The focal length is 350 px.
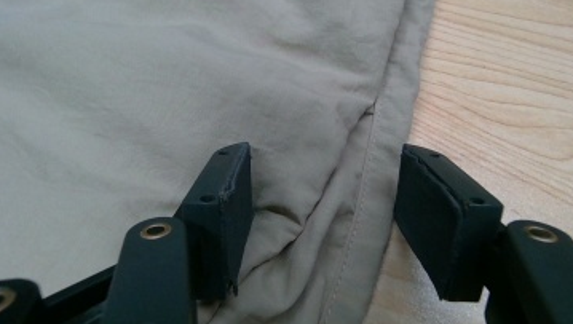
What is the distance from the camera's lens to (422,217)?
0.080 m

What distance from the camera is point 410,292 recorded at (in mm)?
97

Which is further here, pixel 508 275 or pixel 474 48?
pixel 474 48

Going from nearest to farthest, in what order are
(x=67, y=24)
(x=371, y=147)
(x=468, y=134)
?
1. (x=371, y=147)
2. (x=468, y=134)
3. (x=67, y=24)

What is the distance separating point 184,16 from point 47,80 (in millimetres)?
56

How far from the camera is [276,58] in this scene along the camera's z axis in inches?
4.98

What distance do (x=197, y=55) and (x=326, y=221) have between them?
78 mm

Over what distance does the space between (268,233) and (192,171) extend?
0.096ft

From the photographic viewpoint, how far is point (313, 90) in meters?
0.114

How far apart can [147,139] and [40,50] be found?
0.218 ft

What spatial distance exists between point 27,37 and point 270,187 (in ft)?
0.389

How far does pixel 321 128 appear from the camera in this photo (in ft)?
0.337

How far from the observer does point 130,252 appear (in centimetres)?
6.2

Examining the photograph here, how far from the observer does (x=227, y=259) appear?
2.88 inches

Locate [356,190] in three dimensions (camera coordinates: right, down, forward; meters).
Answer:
(0.019, 0.008, 0.095)

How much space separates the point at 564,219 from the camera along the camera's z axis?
0.345ft

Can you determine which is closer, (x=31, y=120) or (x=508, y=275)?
(x=508, y=275)

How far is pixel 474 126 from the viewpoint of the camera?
12.2 cm

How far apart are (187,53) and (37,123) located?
5.4 centimetres

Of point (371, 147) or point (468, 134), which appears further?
point (468, 134)

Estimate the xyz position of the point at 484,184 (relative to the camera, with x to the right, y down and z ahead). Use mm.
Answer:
(65, 7, 112)

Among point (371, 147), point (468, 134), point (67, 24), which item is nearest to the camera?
point (371, 147)

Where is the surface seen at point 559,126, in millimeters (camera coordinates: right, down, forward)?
(98, -13, 121)
